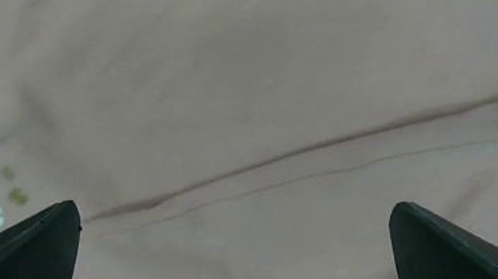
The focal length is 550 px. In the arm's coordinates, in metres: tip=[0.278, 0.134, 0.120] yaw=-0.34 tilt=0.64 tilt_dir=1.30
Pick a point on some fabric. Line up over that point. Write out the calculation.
Fabric: at (238, 31)
Spot straight below the gripper: (248, 134)
Gap right in the picture ≈ -0.004 m
Gap up in the picture ≈ 0.047 m
Picture right, in the arm's axes = (cos(yaw), sin(yaw)) = (cos(-0.34), sin(-0.34)) = (0.943, -0.333)
Picture up, in the arm's axes = (-sin(yaw), cos(yaw)) = (0.333, 0.943)
Move = gap right × picture right + gap up × picture up = -0.004 × (0.943, -0.333) + 0.047 × (0.333, 0.943) = (0.012, 0.046) m
New position = tip + move = (0.278, 0.134) + (0.012, 0.046) = (0.290, 0.180) m
Distance to move = √(0.012² + 0.046²) = 0.048 m
Already lined up (within 0.02 m)? 0.048 ≥ 0.02, so no
